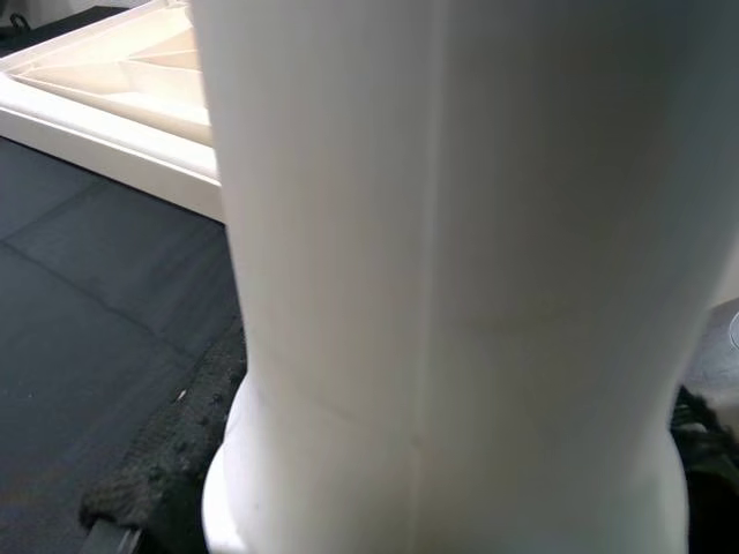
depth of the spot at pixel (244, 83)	5.5 centimeters
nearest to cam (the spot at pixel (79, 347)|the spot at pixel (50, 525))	the spot at pixel (50, 525)
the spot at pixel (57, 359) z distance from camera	23.9 centimeters
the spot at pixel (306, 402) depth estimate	6.6 centimeters
